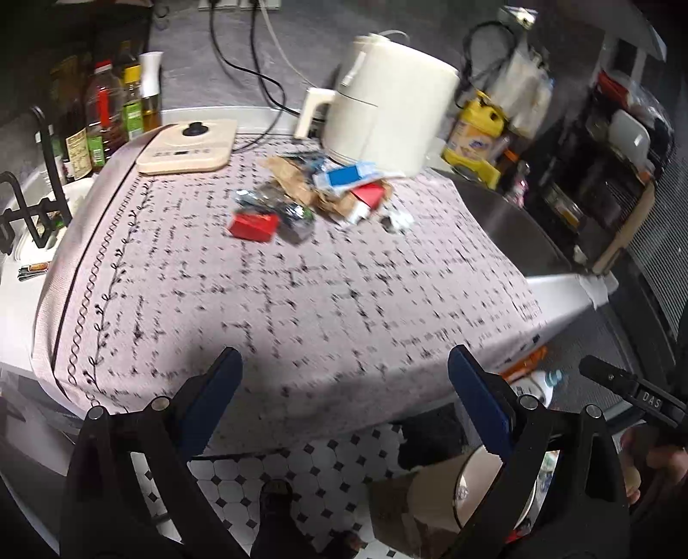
[request] Say the depth of the white air fryer seen at (387, 125). (in meters) Leave out the unit.
[reply] 0.391
[request] Measure the straight-line distance from the white crumpled tissue seen at (398, 219) to the red box seen at (253, 227). (in meters) Leave out the unit.
[reply] 0.194
[request] I'd like to know the distance between the beige scale seen at (189, 148) and the patterned tablecloth seen at (301, 310). (in meters) Leave out the unit.
[reply] 0.349
[request] What's the camera depth reading for the beige scale seen at (189, 148)? (in meters) Leave out the unit.
[reply] 0.355
[request] How much extra distance from the camera does the spot at (550, 281) have compared with the white crumpled tissue seen at (398, 219)? (in meters) Leave out the unit.
[reply] 0.066
[request] Estimate, in the real 3D scene, the distance from the spot at (410, 228) to the spot at (557, 243). (in meters) Leave out the unit.
[reply] 0.514
[request] Please compare the patterned tablecloth seen at (301, 310) and the spot at (472, 267) and say which is nearer to the camera.
[reply] patterned tablecloth seen at (301, 310)
